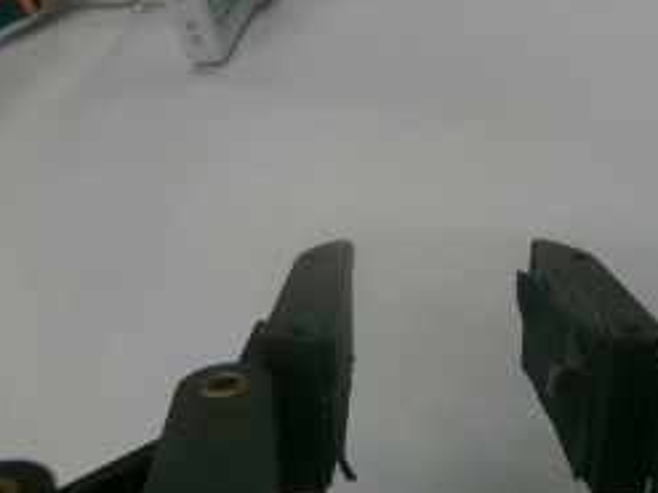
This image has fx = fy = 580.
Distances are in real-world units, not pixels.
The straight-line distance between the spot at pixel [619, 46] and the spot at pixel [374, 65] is 9.4 cm.
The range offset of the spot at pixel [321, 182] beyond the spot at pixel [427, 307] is 4.2 cm.
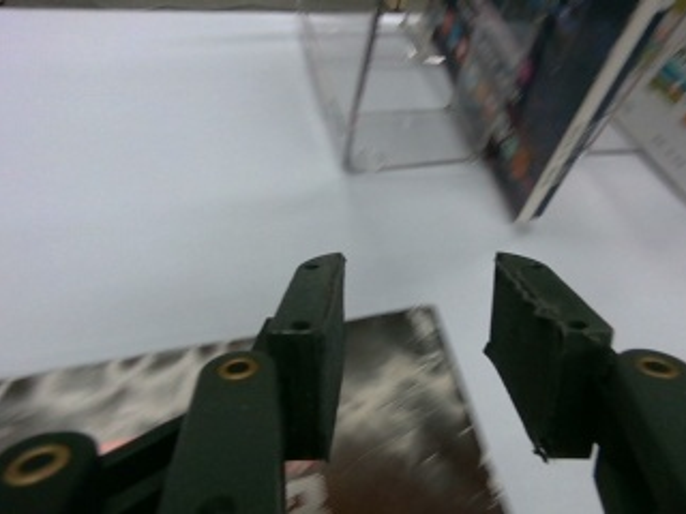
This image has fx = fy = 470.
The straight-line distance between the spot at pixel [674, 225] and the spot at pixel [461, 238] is 14.2 cm.
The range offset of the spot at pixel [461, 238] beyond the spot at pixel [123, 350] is 5.2 cm.
